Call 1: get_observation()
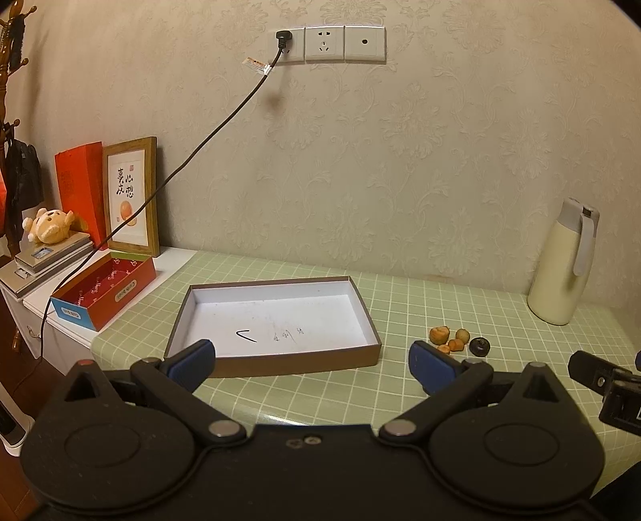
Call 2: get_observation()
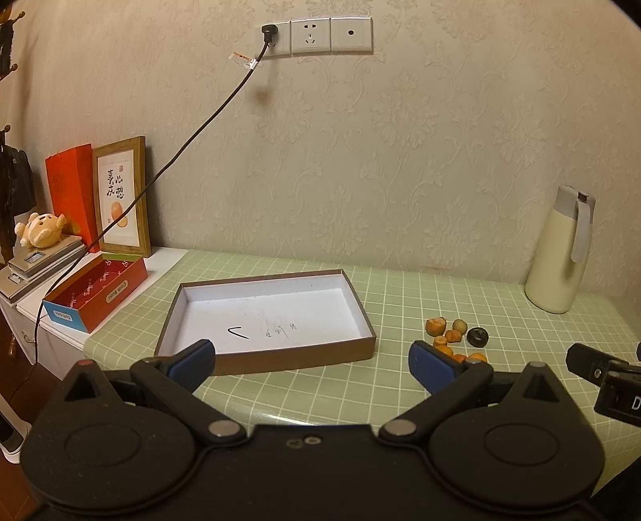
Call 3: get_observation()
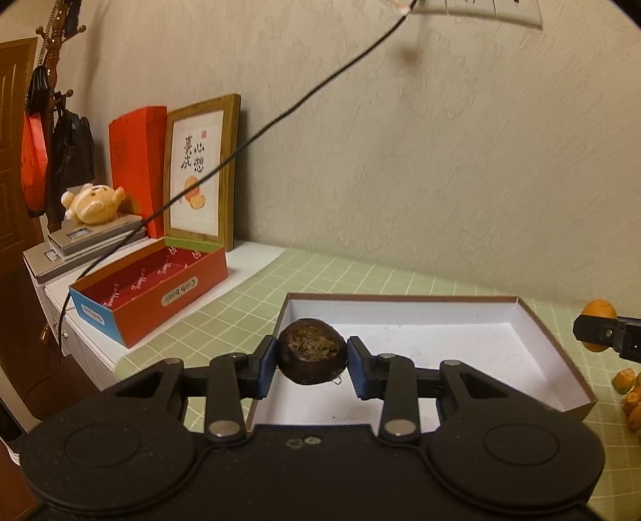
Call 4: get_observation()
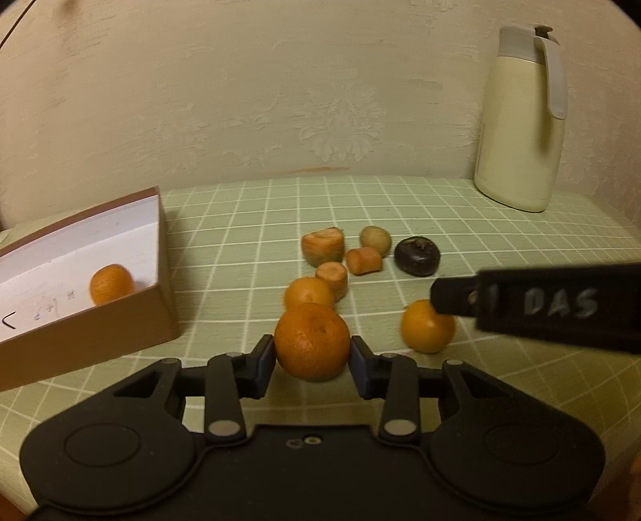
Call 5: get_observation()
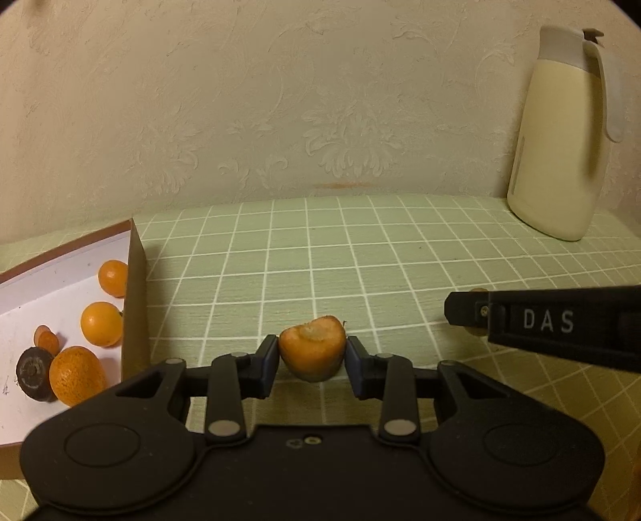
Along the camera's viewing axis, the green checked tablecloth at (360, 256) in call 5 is 0.260m out.
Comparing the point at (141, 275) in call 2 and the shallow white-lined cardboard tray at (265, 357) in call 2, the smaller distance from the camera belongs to the shallow white-lined cardboard tray at (265, 357) in call 2.
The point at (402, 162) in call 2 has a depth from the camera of 0.595m.
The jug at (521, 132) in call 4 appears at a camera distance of 0.290m.
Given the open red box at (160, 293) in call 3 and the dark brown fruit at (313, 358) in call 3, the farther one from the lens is the open red box.
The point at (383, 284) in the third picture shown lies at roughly 0.480m from the camera.
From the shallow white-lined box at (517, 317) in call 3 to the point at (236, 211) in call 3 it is 0.628m.
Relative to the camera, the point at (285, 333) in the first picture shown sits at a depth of 0.519m.
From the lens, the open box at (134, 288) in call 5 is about 0.186m away.
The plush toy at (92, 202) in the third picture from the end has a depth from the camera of 0.621m.
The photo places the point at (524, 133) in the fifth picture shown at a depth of 0.274m.
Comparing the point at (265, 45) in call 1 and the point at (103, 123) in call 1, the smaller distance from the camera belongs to the point at (265, 45) in call 1.
